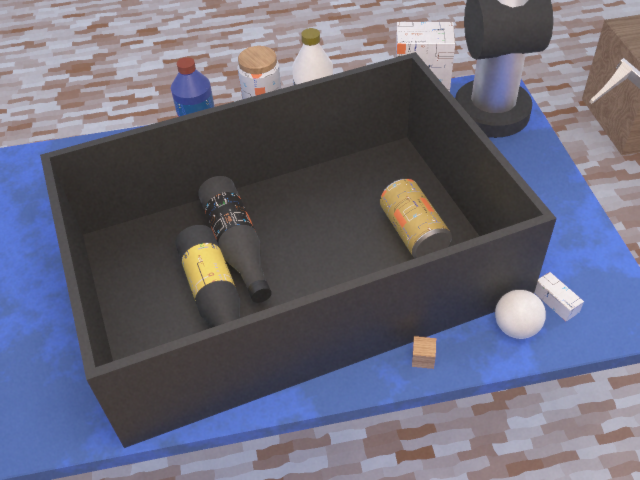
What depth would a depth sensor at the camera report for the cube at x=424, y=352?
0.965 meters.
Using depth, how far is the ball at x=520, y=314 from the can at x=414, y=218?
0.213 meters.
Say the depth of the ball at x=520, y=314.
0.962 meters.
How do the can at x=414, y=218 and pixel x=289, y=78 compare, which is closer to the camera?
The can at x=414, y=218.
